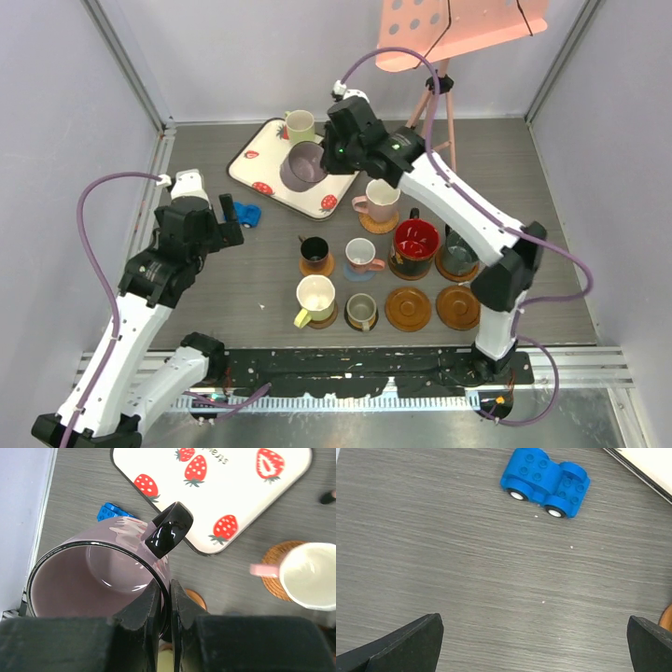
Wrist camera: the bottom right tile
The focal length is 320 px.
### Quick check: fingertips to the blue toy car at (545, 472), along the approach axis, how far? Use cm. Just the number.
23.8

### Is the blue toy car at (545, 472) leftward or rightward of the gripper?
right

